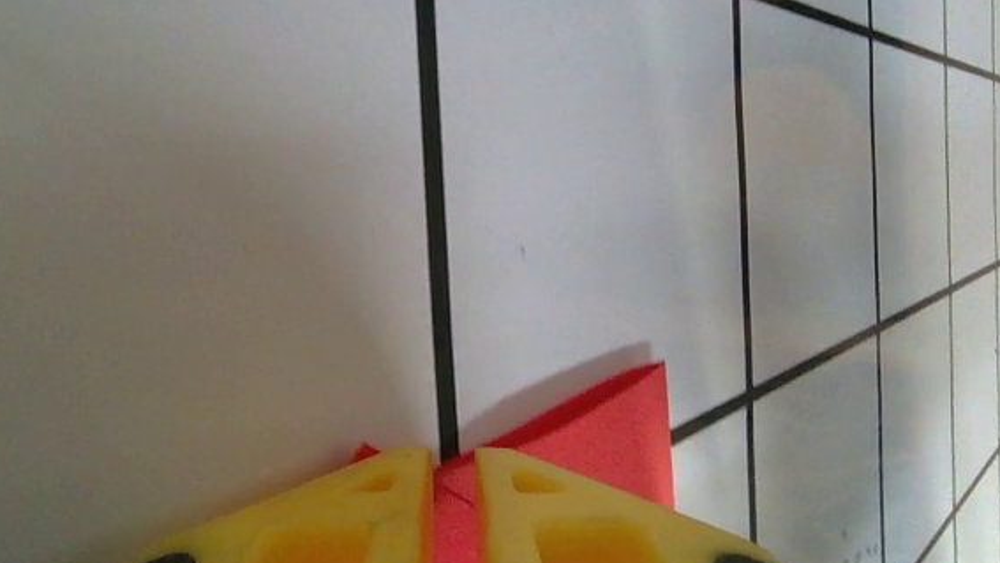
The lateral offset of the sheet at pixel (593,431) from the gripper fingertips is 26 millimeters right.
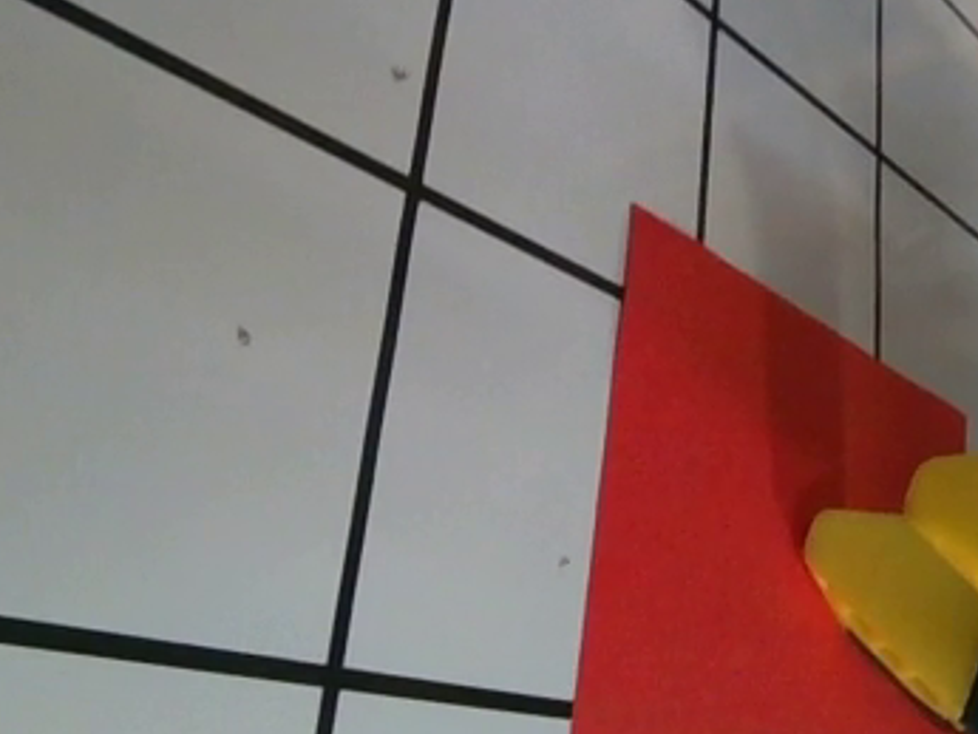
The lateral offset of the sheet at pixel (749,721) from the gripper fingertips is 58 millimeters right.
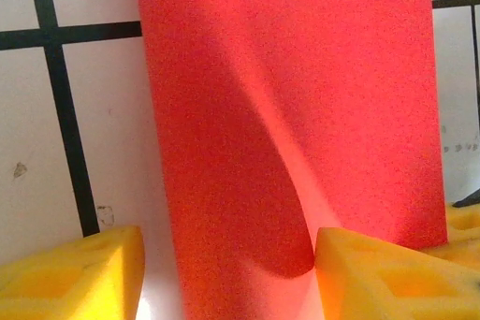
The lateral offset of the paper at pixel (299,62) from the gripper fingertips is 21 millimeters right.
